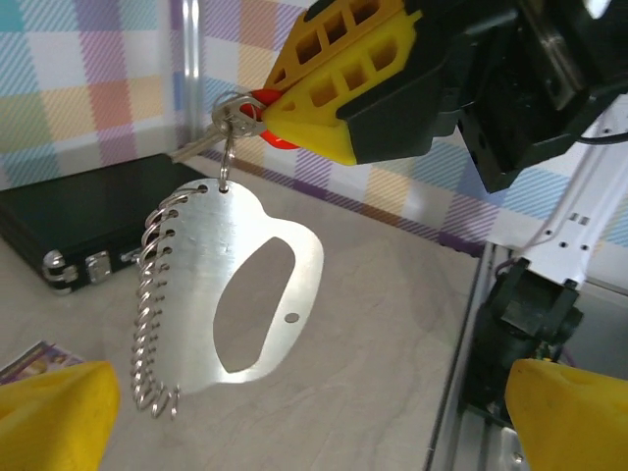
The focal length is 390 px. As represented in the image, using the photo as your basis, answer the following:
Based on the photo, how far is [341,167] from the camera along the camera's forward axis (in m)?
0.85

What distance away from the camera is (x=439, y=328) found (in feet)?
1.75

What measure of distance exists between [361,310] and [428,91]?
45.0 centimetres

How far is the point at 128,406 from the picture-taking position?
37.8 cm

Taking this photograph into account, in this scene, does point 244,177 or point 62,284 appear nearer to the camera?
point 62,284

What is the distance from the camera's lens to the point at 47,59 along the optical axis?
0.63 meters

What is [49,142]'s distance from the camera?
67.5 cm

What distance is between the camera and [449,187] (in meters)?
0.75

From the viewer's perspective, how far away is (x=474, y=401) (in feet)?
1.41

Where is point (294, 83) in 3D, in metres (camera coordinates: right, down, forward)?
(-0.005, -0.056, 0.140)

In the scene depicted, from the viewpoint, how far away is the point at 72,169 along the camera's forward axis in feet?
2.40

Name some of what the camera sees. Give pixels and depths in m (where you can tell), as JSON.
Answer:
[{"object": "coiled silver chain", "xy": [147, 315]}, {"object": "tag", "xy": [265, 95], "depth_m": 0.143}, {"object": "keyring", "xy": [260, 285]}]

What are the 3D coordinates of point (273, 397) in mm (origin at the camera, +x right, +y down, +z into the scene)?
(-38, 172, 409)

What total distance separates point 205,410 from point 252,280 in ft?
0.69

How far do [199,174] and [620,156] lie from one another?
1.925ft

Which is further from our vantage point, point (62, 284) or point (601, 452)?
point (62, 284)

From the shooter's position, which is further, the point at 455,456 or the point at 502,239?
the point at 502,239

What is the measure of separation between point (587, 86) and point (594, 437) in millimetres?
86
